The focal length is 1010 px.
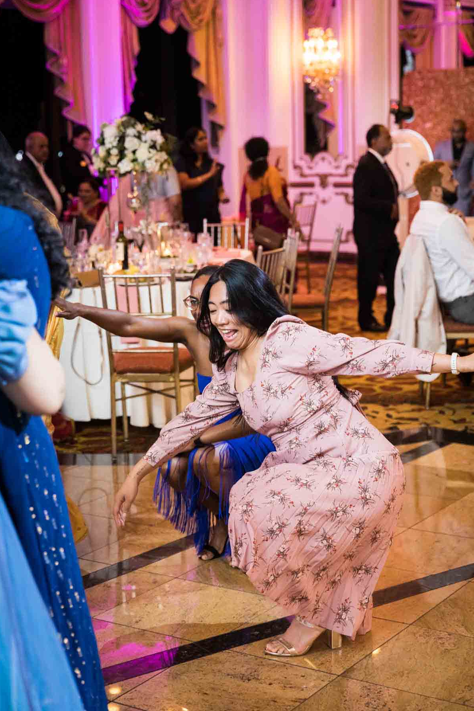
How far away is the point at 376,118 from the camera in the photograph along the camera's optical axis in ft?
37.4

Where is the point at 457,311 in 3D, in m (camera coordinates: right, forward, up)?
(1.20, 5.50, 0.24)

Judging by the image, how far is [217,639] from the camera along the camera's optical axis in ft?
9.47

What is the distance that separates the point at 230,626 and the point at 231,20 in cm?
988

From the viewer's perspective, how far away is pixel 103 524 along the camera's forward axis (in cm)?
396

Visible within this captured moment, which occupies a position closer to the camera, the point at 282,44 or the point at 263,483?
the point at 263,483

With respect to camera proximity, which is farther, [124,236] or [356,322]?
[356,322]

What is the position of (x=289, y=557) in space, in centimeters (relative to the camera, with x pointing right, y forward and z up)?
(14, 263, -52)

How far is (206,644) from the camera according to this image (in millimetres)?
2855

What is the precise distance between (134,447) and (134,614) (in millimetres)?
1982

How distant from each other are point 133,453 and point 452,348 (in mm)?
1947

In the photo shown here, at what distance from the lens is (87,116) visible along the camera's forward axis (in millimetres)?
10610

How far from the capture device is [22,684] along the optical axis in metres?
1.55

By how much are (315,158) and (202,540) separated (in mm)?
9374

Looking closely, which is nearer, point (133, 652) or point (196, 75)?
point (133, 652)

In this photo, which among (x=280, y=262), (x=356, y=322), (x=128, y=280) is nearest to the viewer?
(x=128, y=280)

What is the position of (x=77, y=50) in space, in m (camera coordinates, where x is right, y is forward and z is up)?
(-1.66, 10.48, 3.17)

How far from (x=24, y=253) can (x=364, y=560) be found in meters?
1.50

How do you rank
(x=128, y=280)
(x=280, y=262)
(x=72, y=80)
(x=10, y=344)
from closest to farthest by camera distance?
(x=10, y=344) < (x=128, y=280) < (x=280, y=262) < (x=72, y=80)

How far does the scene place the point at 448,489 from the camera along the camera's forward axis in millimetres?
4203

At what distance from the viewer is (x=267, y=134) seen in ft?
39.5

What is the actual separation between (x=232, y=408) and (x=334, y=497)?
0.43 meters

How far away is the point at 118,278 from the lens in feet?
16.7
